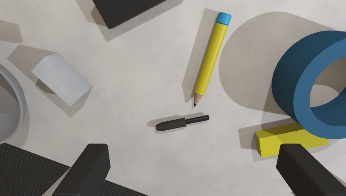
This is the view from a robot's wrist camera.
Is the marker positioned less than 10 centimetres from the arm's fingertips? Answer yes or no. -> No
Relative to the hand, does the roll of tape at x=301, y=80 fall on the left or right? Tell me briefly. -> Right, I think.
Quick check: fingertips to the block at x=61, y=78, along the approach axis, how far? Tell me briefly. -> Around 11.7 centimetres forward.
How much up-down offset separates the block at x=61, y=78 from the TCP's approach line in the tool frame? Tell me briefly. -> Go 1.3 centimetres up.
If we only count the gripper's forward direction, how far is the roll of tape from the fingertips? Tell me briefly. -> About 9.5 centimetres, forward only.
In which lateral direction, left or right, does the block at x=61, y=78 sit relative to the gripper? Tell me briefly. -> The answer is left.
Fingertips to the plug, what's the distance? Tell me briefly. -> Close to 14.3 centimetres.
